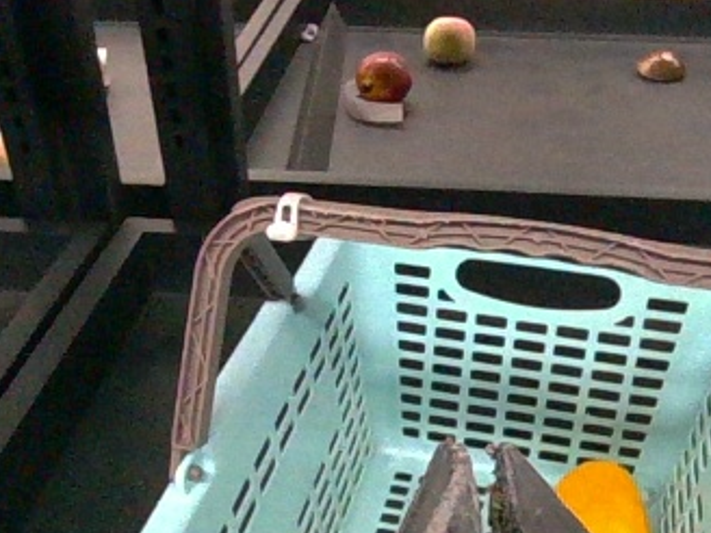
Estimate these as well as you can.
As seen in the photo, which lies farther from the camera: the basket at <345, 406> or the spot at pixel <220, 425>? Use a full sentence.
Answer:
In this photo, of the basket at <345, 406> and the spot at pixel <220, 425>, the more distant one is the basket at <345, 406>.
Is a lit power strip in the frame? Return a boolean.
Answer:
false
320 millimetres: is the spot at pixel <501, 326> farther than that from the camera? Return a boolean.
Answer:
true
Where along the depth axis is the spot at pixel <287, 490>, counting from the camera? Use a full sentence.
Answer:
From the viewpoint of this photo, the spot at pixel <287, 490> is 478 millimetres away.
